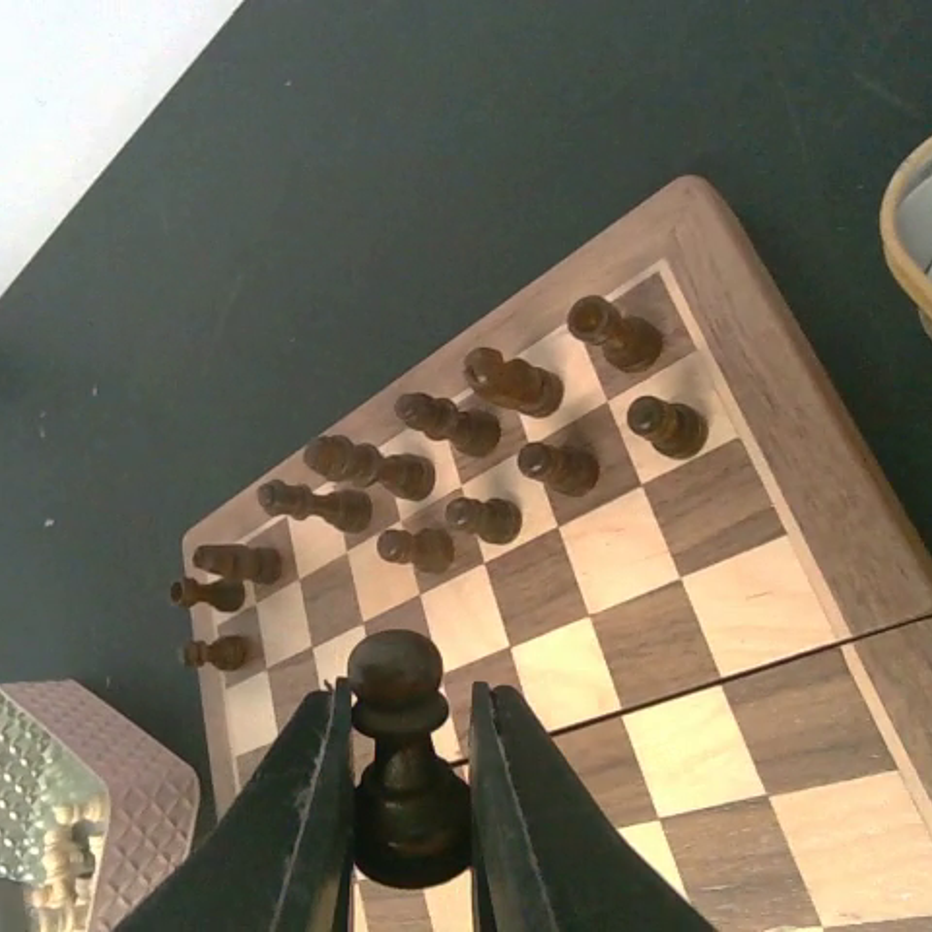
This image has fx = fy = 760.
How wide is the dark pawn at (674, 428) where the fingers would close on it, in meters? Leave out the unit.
0.013
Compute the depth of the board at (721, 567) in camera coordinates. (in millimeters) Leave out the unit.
206
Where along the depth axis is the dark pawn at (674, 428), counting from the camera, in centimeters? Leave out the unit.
20.6
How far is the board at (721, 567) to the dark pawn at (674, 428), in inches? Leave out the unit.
1.6
